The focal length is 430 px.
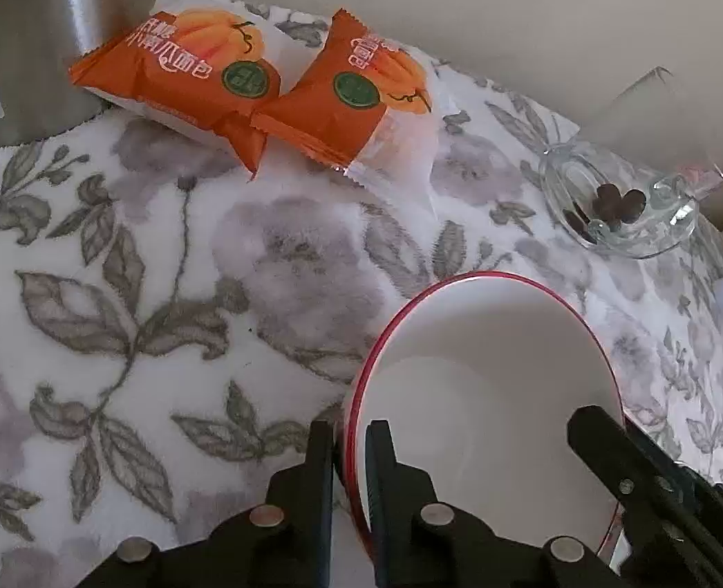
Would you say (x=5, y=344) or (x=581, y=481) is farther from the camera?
(x=581, y=481)

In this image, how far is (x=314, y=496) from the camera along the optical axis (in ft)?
0.275

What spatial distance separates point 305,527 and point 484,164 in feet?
0.744

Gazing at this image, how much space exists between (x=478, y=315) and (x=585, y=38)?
28.8 centimetres

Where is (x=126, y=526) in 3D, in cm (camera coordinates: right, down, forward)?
(-8.3, 8.1, 11.6)

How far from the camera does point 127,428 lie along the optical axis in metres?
0.129

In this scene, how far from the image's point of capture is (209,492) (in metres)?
0.132

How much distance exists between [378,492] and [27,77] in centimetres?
19.8

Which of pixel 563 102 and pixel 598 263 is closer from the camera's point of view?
pixel 598 263

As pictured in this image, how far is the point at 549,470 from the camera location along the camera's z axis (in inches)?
6.03

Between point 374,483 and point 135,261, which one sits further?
point 135,261

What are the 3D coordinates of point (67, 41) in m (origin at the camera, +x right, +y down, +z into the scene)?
(-0.116, -0.106, 0.118)

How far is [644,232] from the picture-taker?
0.205 m

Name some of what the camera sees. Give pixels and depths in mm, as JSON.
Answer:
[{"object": "table", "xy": [180, 279], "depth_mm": 154}]

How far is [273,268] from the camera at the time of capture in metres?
0.169

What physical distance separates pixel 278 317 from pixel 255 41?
125mm

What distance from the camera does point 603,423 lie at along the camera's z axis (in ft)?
0.435

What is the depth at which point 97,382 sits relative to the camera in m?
0.130
